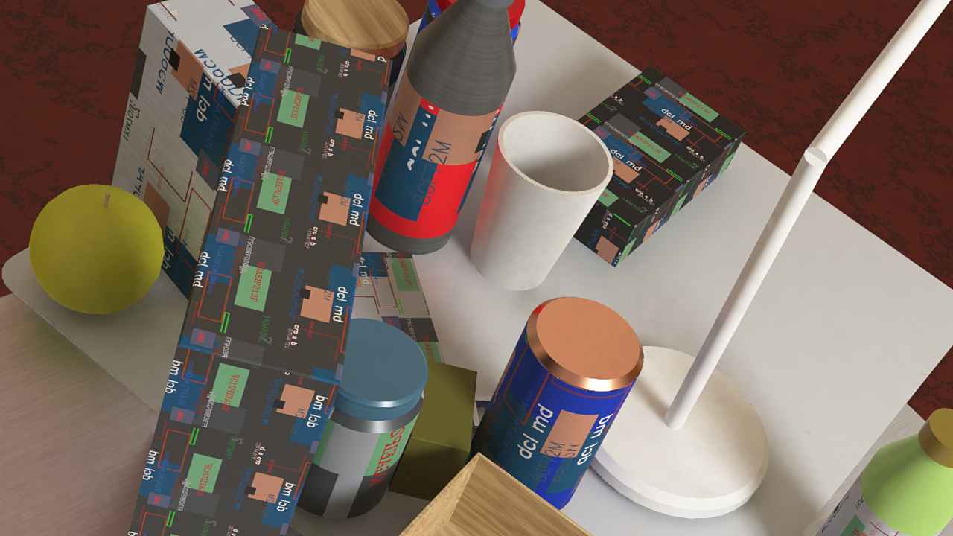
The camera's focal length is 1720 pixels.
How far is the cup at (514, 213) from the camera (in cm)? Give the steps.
Real size ≈ 11.4 cm
Edge pixels: (477, 270), (576, 122)
Size in the image = √((576 - 477)² + (270 - 122)²) = 178 px
Distance from the camera = focal length × real size / size in the image = 1720 × 11.4 / 178 = 110.2 cm
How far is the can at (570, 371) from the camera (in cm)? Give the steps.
Real size ≈ 10.8 cm
Edge pixels: (516, 479), (604, 305)
Size in the image = √((604 - 516)² + (479 - 305)²) = 195 px
Distance from the camera = focal length × real size / size in the image = 1720 × 10.8 / 195 = 95.3 cm
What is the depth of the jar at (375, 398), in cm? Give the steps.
Real size ≈ 11.0 cm
Edge pixels: (340, 518), (396, 327)
Size in the image = √((396 - 340)² + (518 - 327)²) = 199 px
Distance from the camera = focal length × real size / size in the image = 1720 × 11.0 / 199 = 95.1 cm
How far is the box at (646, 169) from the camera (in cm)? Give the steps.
Real size ≈ 9.2 cm
Edge pixels: (592, 108), (680, 208)
Size in the image = √((680 - 592)² + (208 - 108)²) = 133 px
Distance from the camera = focal length × real size / size in the image = 1720 × 9.2 / 133 = 119.0 cm
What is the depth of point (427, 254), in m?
1.104
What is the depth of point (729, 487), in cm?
101.6
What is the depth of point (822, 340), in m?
1.158
